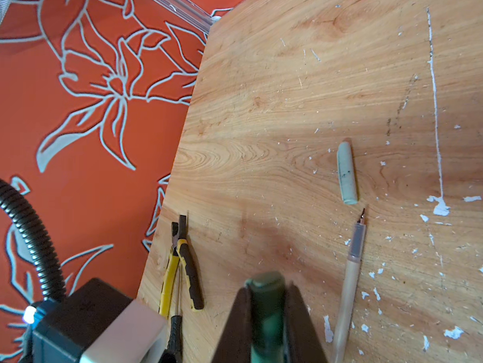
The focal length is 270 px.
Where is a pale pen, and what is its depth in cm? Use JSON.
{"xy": [348, 287], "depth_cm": 23.1}
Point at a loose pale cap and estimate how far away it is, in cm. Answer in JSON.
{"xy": [346, 172], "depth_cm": 26.1}
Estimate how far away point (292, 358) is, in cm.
6.4
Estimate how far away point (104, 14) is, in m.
0.597
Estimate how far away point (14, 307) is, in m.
0.492
